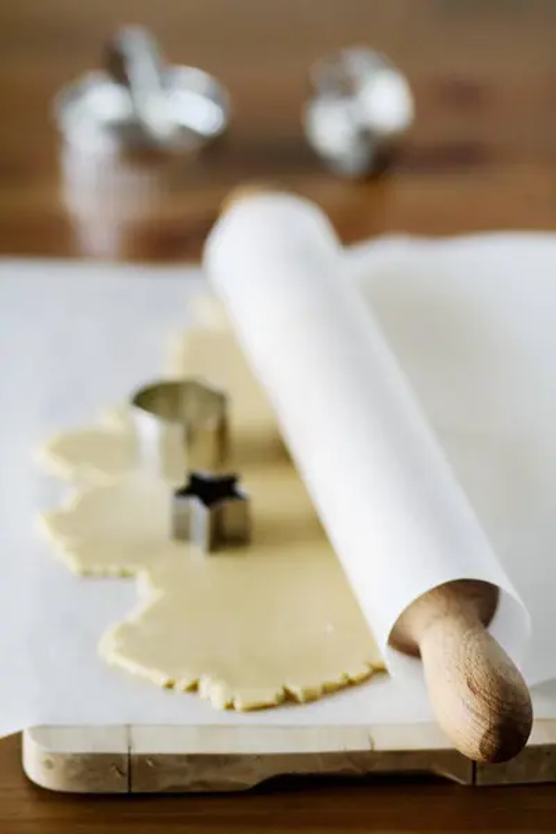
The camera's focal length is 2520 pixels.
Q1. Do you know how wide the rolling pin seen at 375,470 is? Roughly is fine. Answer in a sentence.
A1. The true width of the rolling pin seen at 375,470 is 6 centimetres.

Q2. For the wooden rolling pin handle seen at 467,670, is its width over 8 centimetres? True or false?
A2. False

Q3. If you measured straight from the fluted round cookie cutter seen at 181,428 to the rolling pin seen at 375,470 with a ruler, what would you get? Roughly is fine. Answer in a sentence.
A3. distance from the fluted round cookie cutter seen at 181,428 to the rolling pin seen at 375,470 is roughly 15 centimetres

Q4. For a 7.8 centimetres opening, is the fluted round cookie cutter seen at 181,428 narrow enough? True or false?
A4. True

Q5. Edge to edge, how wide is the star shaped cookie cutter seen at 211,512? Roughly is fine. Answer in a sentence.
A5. The real width of the star shaped cookie cutter seen at 211,512 is roughly 4 centimetres.

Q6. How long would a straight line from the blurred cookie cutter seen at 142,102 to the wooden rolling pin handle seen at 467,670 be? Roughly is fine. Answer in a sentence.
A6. A string stretched from the blurred cookie cutter seen at 142,102 to the wooden rolling pin handle seen at 467,670 would measure 76 centimetres.

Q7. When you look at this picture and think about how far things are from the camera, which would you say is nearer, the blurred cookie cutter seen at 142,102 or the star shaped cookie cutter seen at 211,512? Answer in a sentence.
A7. Measured from the camera, the closer of the blurred cookie cutter seen at 142,102 and the star shaped cookie cutter seen at 211,512 is the star shaped cookie cutter.

